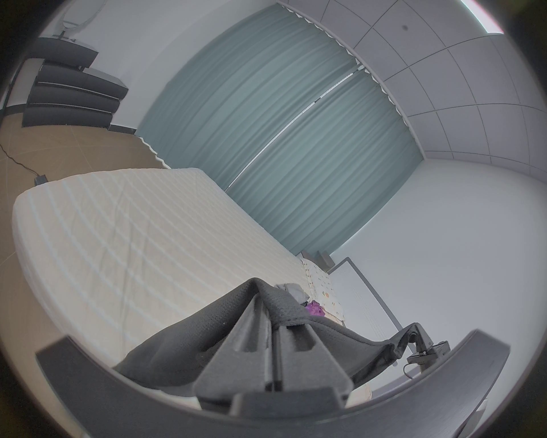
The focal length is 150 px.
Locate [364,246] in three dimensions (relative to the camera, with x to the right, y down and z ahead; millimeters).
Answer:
(1168, 354, 1685)

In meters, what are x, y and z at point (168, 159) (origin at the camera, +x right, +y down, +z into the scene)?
(-1.349, -0.769, 1.568)

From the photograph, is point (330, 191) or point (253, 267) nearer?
point (253, 267)

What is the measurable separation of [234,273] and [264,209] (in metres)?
1.201

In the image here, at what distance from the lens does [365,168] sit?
1.684 metres

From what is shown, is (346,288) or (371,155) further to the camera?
(371,155)

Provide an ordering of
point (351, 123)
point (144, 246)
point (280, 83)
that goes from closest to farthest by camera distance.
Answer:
point (144, 246) < point (280, 83) < point (351, 123)

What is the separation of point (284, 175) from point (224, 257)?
126.2cm

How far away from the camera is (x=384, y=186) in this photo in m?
1.763

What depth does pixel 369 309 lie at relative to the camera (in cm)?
107.6

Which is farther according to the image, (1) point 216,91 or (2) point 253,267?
(1) point 216,91

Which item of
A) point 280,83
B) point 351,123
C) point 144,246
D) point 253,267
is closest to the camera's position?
point 144,246

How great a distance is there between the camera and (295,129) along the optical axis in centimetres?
152.3

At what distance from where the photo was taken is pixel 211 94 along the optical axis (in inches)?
52.73

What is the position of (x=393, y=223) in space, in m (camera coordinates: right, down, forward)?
(1.503, 0.061, 1.529)

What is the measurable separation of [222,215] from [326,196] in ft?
4.316

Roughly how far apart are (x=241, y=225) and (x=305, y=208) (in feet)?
3.115

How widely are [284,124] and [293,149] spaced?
1.000 ft

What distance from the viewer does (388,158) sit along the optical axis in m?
1.635

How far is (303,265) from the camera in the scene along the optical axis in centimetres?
165.1

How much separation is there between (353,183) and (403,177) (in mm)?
935

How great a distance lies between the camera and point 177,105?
1.348 meters

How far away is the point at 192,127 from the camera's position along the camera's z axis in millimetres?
1462
